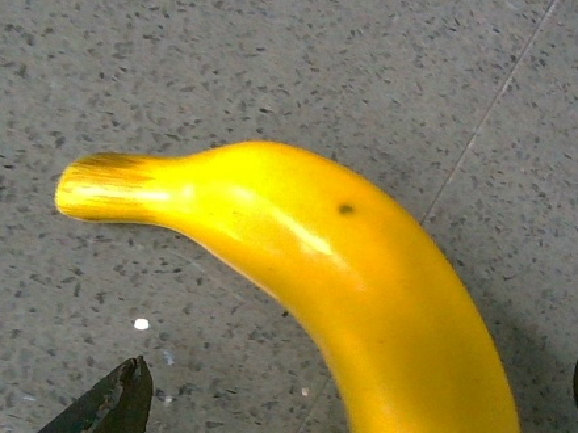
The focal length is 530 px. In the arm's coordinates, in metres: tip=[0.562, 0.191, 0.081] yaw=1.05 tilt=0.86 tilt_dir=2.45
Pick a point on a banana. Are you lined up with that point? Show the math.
Banana: at (407, 323)
Going straight down, the gripper lands at: (328, 373)
Offset right in the picture ≈ 0.015 m
Offset up in the picture ≈ 0.010 m
Picture right, in the arm's axes = (cos(yaw), sin(yaw)) = (cos(1.05), sin(1.05)) = (0.498, 0.867)
Picture up, in the arm's axes = (-sin(yaw), cos(yaw)) = (-0.867, 0.498)
Move = offset right · picture right + offset up · picture up = 0.015 · (0.498, 0.867) + 0.010 · (-0.867, 0.498) = (-0.001, 0.018) m
New position = tip + move = (0.562, 0.191) + (-0.001, 0.018) = (0.561, 0.209) m
Length of the move = √((-0.001)² + 0.018²) = 0.018 m
Lined up (within 0.02 m)? 0.018 < 0.02, so yes
